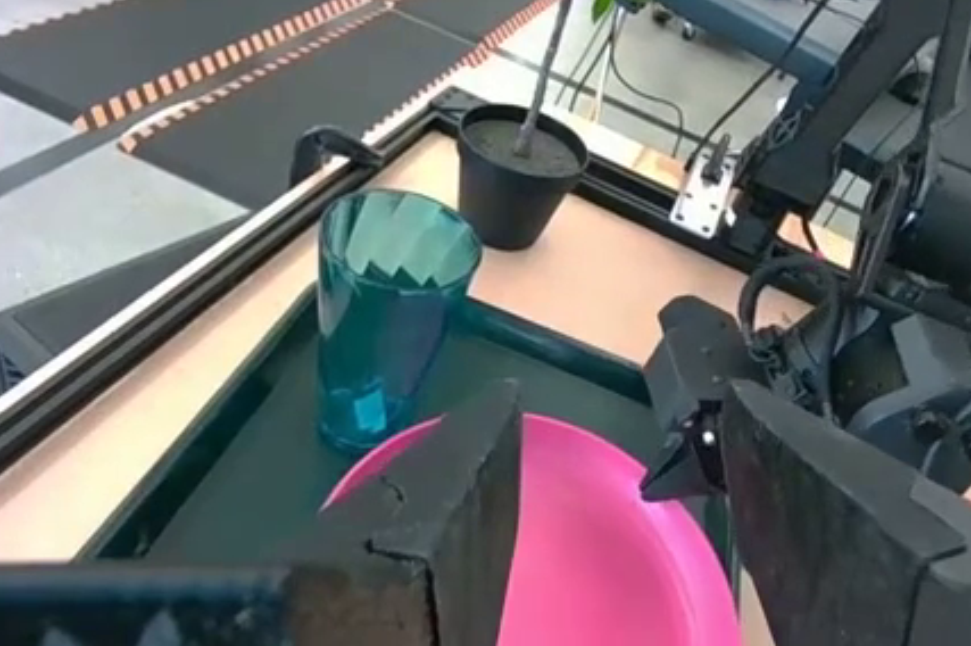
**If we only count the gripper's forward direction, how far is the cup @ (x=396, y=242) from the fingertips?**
36.5 centimeters more.

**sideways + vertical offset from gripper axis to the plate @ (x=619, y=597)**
Shift 2.9 centimeters to the right and 29.2 centimeters down.

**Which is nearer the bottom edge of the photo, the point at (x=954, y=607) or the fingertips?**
The point at (x=954, y=607) is nearer the bottom of the photo than the fingertips.

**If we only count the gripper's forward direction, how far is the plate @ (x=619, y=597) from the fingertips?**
27.6 centimeters more.

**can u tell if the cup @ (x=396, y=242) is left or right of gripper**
The cup @ (x=396, y=242)? left.

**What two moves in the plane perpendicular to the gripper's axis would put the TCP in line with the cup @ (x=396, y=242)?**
Aligning the claw with the cup @ (x=396, y=242) in the tool frame takes 11.6 centimeters to the left and 8.3 centimeters down.

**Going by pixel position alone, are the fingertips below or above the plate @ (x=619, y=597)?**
The fingertips appear above the plate @ (x=619, y=597) in the 2D image.

